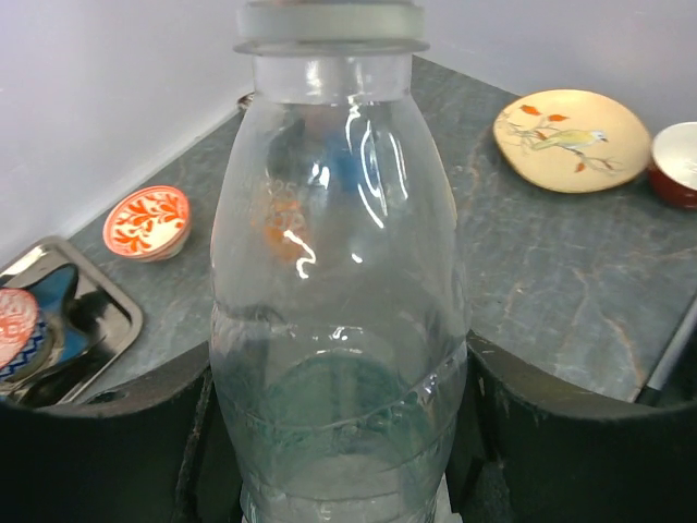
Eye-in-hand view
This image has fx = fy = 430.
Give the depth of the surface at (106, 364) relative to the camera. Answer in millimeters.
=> 506
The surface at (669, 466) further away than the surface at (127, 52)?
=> No.
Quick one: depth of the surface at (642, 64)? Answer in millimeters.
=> 574
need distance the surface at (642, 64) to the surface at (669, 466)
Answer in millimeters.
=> 705
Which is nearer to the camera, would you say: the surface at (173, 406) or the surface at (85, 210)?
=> surface at (173, 406)
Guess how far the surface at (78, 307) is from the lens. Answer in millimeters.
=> 558
